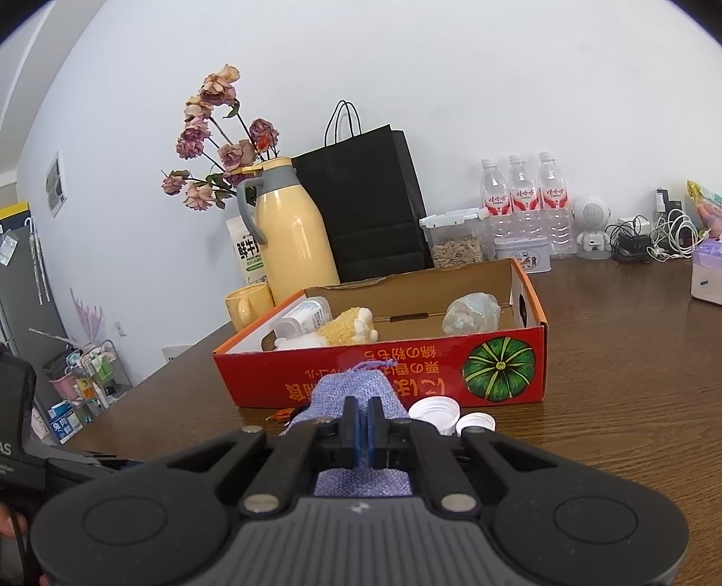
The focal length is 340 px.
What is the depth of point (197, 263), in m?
1.052
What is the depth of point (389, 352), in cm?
27.0
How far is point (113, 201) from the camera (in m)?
1.125
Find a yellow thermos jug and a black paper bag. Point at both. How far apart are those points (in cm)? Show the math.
Yellow thermos jug: pixel (291, 239), depth ≈ 59.8 cm
Black paper bag: pixel (370, 203), depth ≈ 65.5 cm
Offset across the image ≈ 17.3 cm
Depth offset = 65.5 − 59.8 = 5.7 cm
Straight-line distance = √(offset across the image² + depth offset²) = √(17.3² + 5.7²) = 18.2 cm
